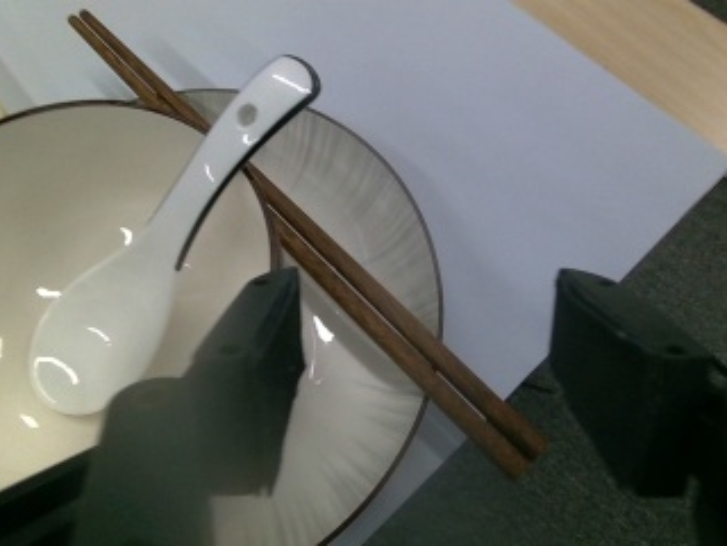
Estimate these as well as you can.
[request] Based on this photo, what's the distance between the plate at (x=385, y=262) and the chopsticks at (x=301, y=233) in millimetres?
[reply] I'd say 34 millimetres.
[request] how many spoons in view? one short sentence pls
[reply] There is one spoon.
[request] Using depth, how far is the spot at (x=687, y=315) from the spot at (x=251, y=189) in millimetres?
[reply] Roughly 980 millimetres.
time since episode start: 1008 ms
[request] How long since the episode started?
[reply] 1008 ms
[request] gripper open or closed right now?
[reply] Open
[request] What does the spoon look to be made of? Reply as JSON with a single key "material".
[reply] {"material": "ceramic"}
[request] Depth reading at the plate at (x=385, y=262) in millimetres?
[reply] I'd estimate 188 millimetres.
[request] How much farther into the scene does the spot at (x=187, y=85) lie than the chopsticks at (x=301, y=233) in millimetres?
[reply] It's 68 millimetres farther away.
